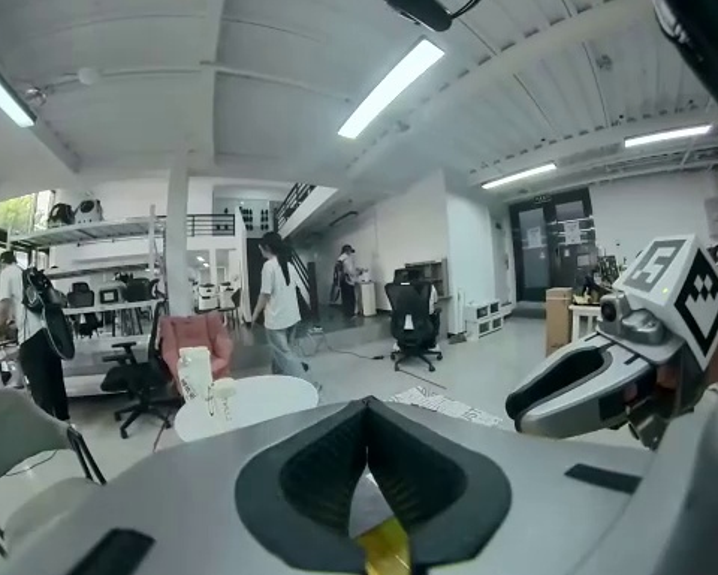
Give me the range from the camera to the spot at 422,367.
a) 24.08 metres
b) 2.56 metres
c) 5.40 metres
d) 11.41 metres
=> b
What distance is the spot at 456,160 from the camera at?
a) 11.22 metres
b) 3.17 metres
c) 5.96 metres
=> b
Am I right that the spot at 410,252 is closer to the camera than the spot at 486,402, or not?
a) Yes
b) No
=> b
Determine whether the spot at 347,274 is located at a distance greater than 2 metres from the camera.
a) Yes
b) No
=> a
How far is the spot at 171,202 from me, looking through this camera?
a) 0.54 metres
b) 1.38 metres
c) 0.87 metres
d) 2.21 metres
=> d
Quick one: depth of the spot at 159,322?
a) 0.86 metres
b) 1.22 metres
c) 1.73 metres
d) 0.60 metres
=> c
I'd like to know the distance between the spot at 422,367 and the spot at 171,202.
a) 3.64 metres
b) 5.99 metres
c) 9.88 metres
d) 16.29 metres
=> a
